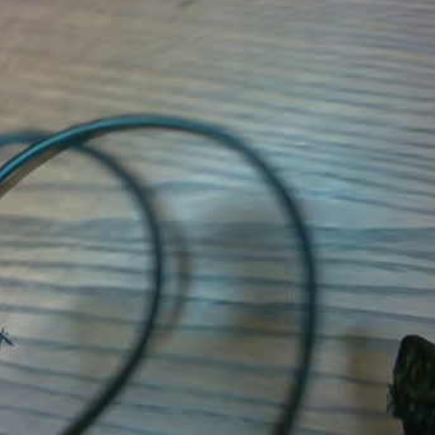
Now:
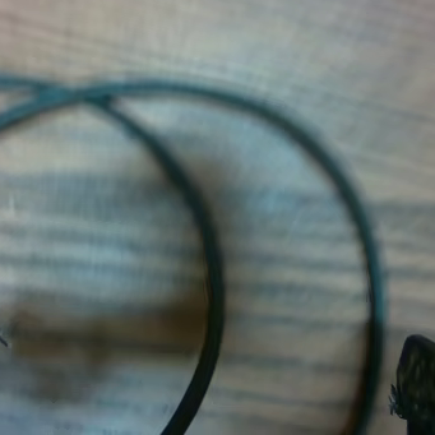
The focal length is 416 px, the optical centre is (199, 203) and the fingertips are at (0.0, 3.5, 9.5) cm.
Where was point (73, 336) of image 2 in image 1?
[113, 347]
